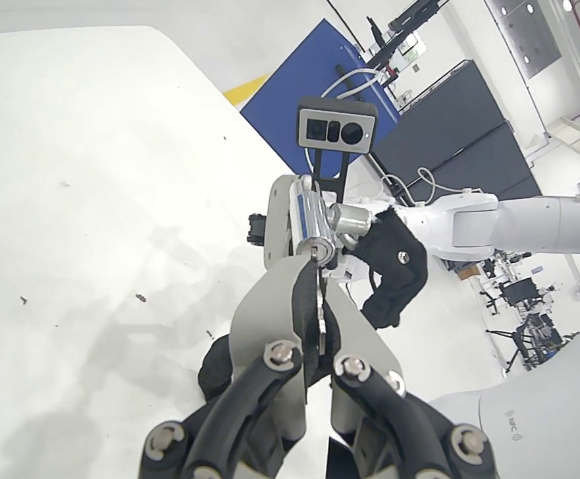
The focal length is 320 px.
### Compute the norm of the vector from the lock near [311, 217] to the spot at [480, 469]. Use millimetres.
137mm

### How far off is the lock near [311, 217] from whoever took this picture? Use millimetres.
176mm

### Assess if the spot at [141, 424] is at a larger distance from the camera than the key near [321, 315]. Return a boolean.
true

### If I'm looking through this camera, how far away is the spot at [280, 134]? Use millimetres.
1219mm

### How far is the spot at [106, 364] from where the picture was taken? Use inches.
10.2in

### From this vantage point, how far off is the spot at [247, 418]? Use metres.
0.073m

